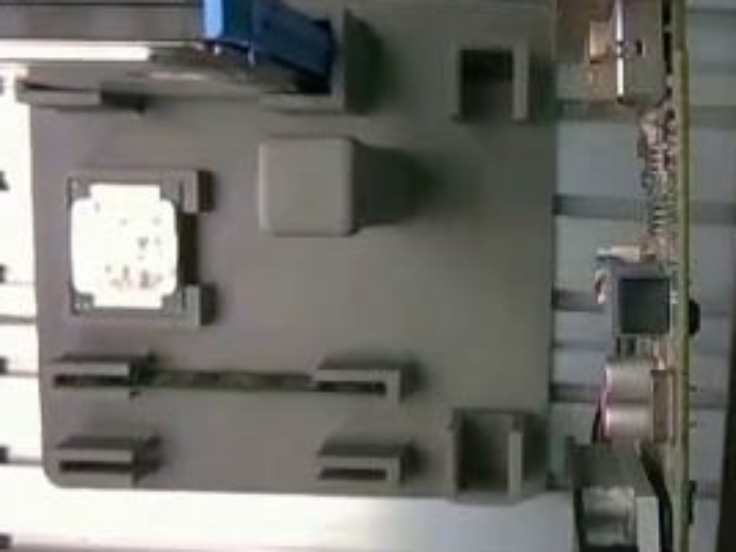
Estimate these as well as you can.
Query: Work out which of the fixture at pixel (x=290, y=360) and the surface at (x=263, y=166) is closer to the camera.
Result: the surface at (x=263, y=166)
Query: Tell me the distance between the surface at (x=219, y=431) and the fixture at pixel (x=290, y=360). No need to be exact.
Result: about 0.04 metres
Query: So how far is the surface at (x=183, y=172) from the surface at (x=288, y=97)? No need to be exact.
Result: about 0.06 metres
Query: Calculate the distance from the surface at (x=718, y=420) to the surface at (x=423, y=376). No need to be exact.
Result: about 0.13 metres
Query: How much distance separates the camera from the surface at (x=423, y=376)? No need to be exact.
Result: about 0.47 metres
